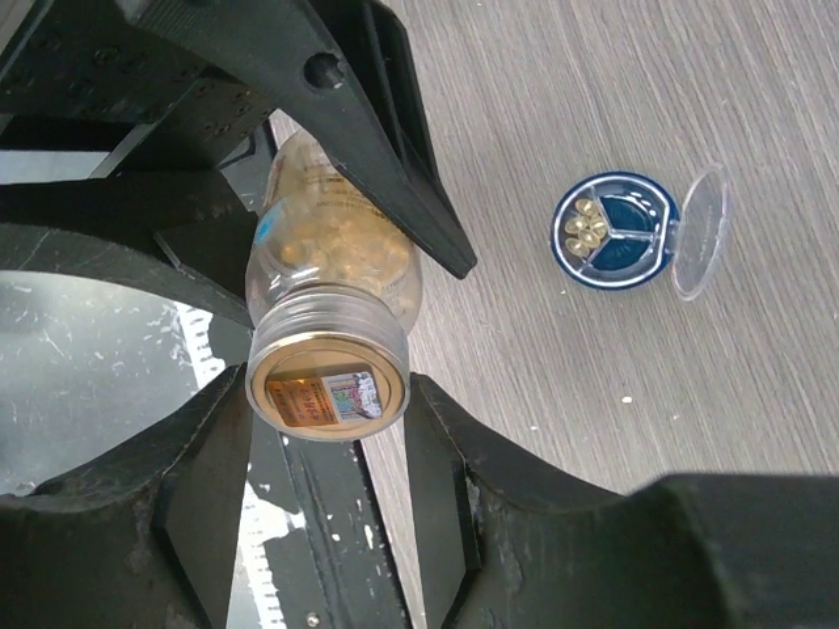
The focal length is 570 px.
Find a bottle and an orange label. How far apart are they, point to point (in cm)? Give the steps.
Bottle: pixel (332, 274), depth ≈ 14.0 cm
Orange label: pixel (300, 399), depth ≈ 13.7 cm
Difference in the image plane ≈ 3.1 cm
Depth difference = 14.0 - 13.7 = 0.3 cm
Distance = √(difference in the image plane² + depth difference²) = √(3.1² + 0.3²) = 3.1 cm
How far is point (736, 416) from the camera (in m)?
0.343
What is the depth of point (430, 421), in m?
0.103
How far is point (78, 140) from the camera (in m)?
0.152
